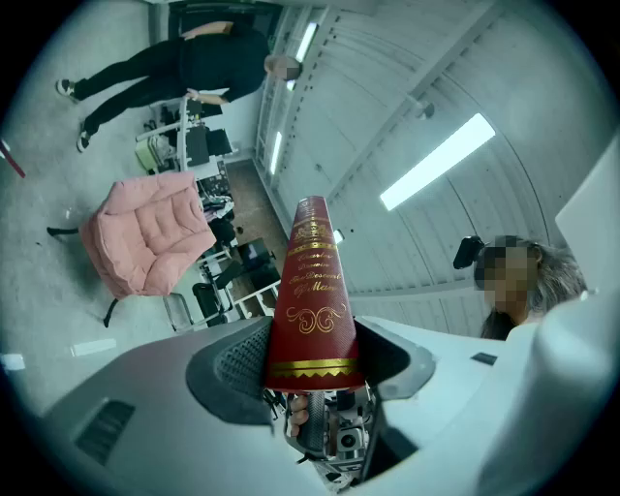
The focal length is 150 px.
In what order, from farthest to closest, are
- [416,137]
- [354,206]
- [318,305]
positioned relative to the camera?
[354,206]
[416,137]
[318,305]

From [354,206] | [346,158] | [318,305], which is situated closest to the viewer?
[318,305]

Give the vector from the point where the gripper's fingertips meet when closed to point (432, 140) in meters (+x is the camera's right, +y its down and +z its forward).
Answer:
(1.161, -1.057, 0.894)

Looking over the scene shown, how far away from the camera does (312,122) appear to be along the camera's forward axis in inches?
88.12

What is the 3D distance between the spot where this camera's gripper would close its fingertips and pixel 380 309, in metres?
3.00

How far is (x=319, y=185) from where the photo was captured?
2.84m

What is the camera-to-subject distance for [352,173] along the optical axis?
6.627ft

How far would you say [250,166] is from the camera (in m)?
4.62

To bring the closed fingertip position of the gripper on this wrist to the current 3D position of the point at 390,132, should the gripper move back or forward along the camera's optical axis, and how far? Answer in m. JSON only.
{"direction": "forward", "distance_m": 1.205}

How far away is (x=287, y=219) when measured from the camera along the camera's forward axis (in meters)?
4.51

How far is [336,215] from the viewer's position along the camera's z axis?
2757 mm

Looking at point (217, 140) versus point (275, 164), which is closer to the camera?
point (217, 140)

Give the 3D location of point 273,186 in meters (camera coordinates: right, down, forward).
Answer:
(-1.266, -1.890, 4.544)

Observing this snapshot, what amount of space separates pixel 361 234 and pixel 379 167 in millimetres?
1113

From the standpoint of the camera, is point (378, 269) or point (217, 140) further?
point (378, 269)

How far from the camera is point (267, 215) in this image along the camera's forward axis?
4.32 m

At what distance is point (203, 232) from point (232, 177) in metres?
4.13

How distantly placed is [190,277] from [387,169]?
3.41 meters

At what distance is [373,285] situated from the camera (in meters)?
2.55

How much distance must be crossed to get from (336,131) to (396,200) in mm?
1533

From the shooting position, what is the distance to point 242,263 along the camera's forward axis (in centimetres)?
333.0

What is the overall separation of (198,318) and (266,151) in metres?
4.48

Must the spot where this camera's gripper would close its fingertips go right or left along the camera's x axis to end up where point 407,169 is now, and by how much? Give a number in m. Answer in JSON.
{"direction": "right", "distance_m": 1.051}

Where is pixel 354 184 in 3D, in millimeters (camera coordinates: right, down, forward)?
(641, -914, 2114)

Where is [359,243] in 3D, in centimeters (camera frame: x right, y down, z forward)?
(83.5, -0.5, 249.8)

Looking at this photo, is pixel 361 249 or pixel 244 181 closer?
pixel 361 249

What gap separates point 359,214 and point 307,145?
1780mm
